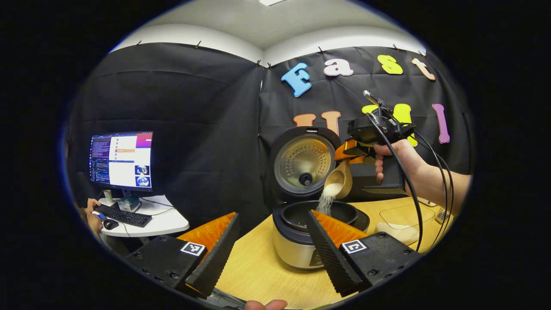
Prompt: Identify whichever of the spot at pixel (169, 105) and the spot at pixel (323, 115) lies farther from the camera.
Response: the spot at pixel (323, 115)

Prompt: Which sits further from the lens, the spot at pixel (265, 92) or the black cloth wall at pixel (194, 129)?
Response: the spot at pixel (265, 92)

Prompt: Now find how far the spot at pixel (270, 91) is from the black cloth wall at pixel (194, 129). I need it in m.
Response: 0.70 m

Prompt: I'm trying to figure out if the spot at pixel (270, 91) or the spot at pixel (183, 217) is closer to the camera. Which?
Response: the spot at pixel (183, 217)

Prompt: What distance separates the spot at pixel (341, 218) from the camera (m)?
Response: 0.31 m

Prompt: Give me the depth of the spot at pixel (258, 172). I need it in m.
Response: 0.98 m

